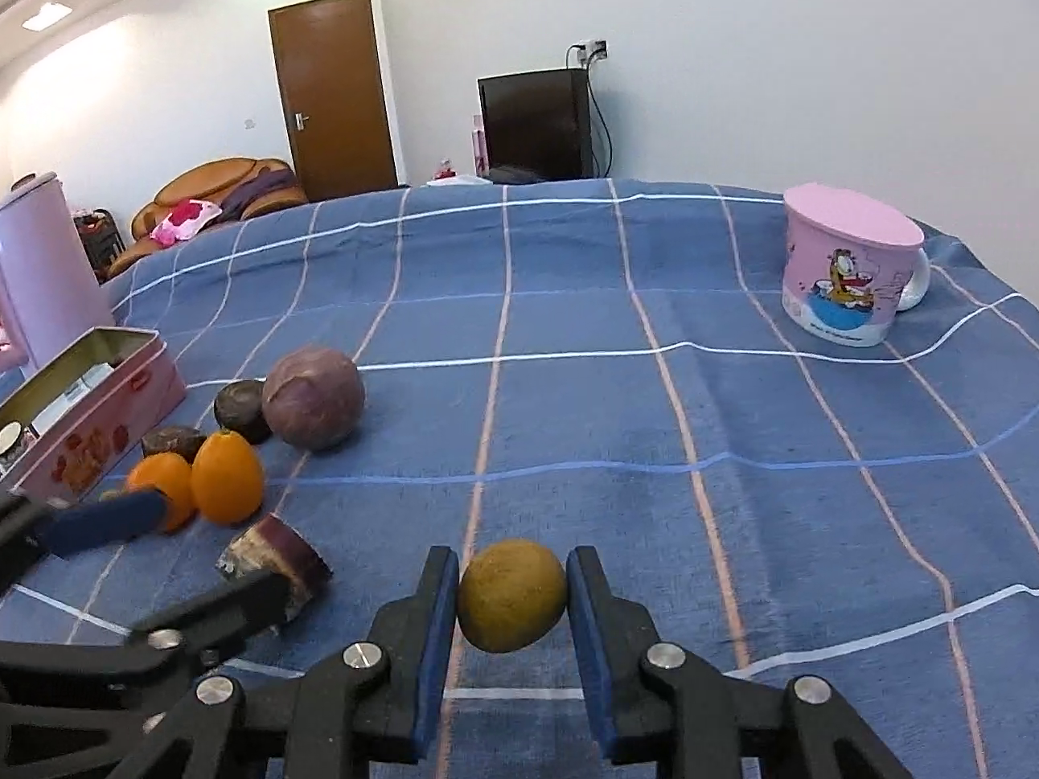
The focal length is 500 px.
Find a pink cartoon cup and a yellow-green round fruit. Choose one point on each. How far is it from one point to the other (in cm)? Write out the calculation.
Pink cartoon cup: pixel (856, 262), depth ~ 22.8 cm
Yellow-green round fruit: pixel (512, 592), depth ~ 10.6 cm
Offset across the image ~ 24.8 cm
Depth offset = 22.8 - 10.6 = 12.2 cm
Total distance = sqrt(offset across the image**2 + depth offset**2) = sqrt(24.8**2 + 12.2**2) = 27.6 cm
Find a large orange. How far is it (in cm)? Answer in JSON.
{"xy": [164, 473], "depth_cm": 18.5}
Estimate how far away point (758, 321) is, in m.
0.292
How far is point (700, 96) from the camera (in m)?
1.030
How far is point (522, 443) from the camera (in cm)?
21.8
